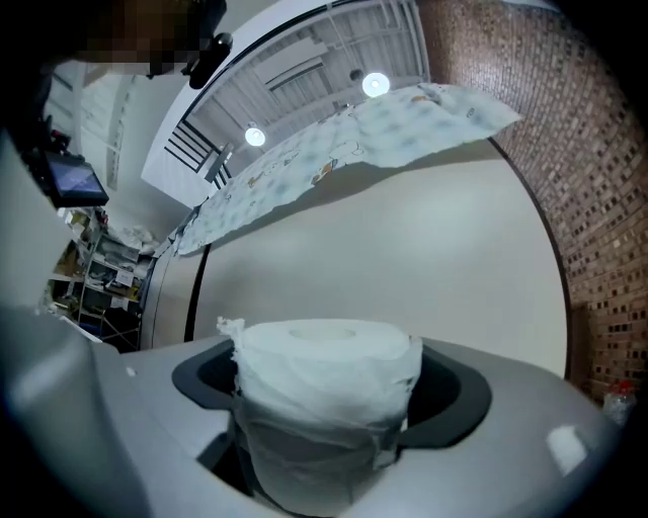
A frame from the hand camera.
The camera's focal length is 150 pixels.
**Question:** Could you tell me how far apart the spot at x=367, y=216 and the spot at x=288, y=155 really are (m)? A rough figure will do.
**Answer:** A string stretched from the spot at x=367, y=216 to the spot at x=288, y=155 would measure 0.36 m.

**Question:** Could you tell me how far apart the spot at x=237, y=307 and the spot at x=314, y=188 really are (m)? A rough figure will do.
**Answer:** A string stretched from the spot at x=237, y=307 to the spot at x=314, y=188 would measure 0.30 m.

**Question:** Could you tell me how far apart the spot at x=271, y=133 and the spot at x=340, y=139 really are (m)? A rough figure will do.
**Answer:** A string stretched from the spot at x=271, y=133 to the spot at x=340, y=139 would measure 3.45 m.

**Question:** does the spot at x=237, y=307 exceed 0.13 m in distance from the camera
(yes/no)
**Answer:** yes

**Question:** Say the depth of the spot at x=314, y=188. Report lengths in m. A rough figure will do.
**Answer:** The distance between the camera and the spot at x=314, y=188 comes out to 0.30 m.

**Question:** What's the distance to the spot at x=271, y=133 from the camera position (m)? A rough figure will do.
**Answer:** The distance from the camera to the spot at x=271, y=133 is 2.51 m.

**Question:** how far away is the spot at x=288, y=155 from the camera in this shot
Report lengths in m. A rough figure will do.
**Answer:** The camera is separated from the spot at x=288, y=155 by 0.41 m.

